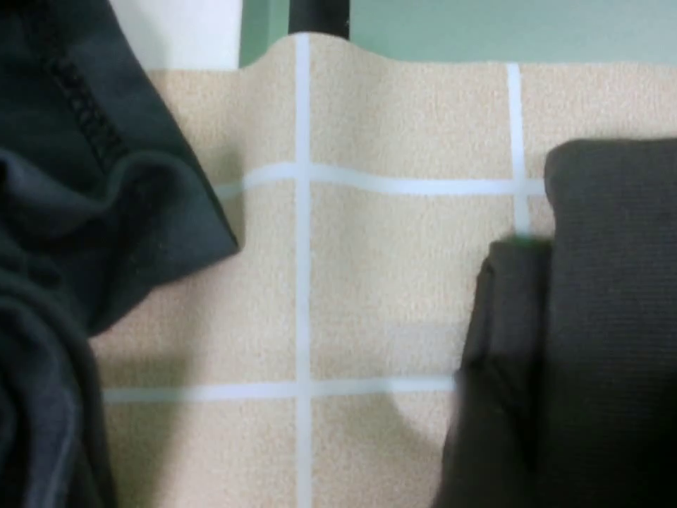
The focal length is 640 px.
What depth does the camera see the point at <450, 147> at? -> 5.1 inches
For this image, determine the depth of the point at <196, 264>. -> 4.6 inches
dist the point at <440, 233> to the point at <159, 122>? -> 2.3 inches
Determine whether the point at <267, 55> is positioned farther from the camera than the point at <637, 421>. -> Yes
How far is the point at <440, 233> from me, looking through this camera? -> 5.0 inches
Give the depth of the point at <111, 218> relative to the camera. -> 4.4 inches
Length of the straight line joining the point at <450, 147> and the point at <637, 421>? -> 2.5 inches
does the camera sit more than 7.3 inches from the point at <159, 122> -> No
